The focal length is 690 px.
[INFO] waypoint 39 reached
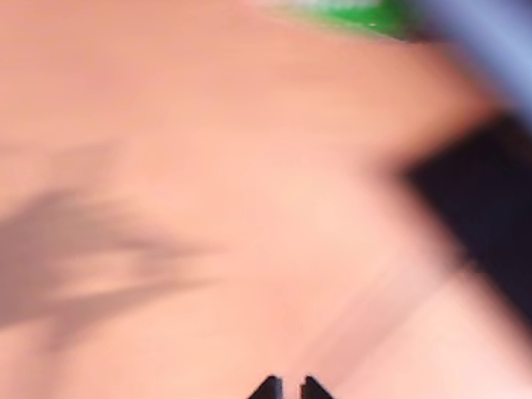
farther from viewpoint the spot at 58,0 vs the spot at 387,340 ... the spot at 58,0
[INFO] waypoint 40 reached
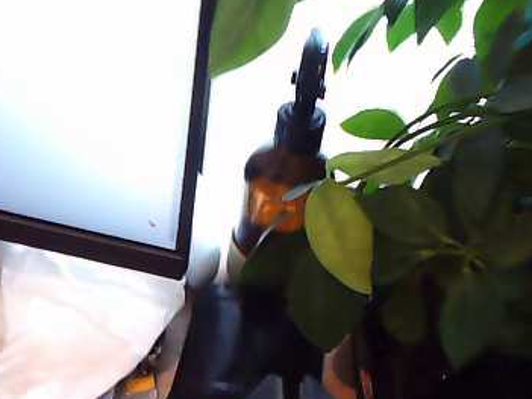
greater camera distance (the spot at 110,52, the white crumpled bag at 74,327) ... the white crumpled bag at 74,327
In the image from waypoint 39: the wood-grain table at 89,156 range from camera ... 20.4 inches
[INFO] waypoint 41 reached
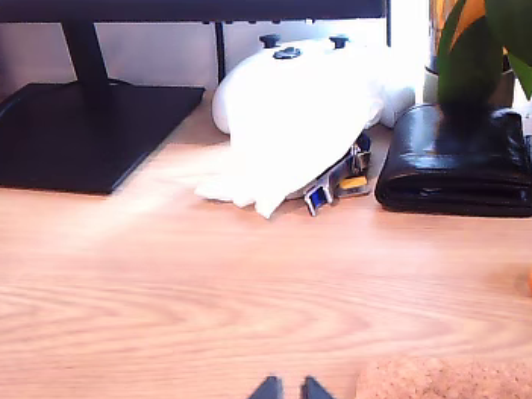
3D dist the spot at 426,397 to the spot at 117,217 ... 9.9 inches
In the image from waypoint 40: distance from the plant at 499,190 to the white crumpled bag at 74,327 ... 10.2 inches
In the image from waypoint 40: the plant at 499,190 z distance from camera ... 11.0 inches
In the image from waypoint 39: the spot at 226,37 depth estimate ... 21.5 inches
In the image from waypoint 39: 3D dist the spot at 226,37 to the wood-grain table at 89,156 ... 5.5 inches
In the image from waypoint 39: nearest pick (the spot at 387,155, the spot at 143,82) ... the spot at 387,155
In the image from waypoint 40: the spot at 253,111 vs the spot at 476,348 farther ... the spot at 253,111
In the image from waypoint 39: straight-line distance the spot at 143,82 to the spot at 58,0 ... 5.0 inches
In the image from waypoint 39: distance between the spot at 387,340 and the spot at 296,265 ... 3.0 inches
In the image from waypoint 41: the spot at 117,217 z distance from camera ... 18.2 inches
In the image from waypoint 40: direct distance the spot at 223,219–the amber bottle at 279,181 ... 3.9 inches
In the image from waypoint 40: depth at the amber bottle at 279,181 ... 16.8 inches
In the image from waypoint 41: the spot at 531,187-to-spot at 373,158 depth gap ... 3.3 inches
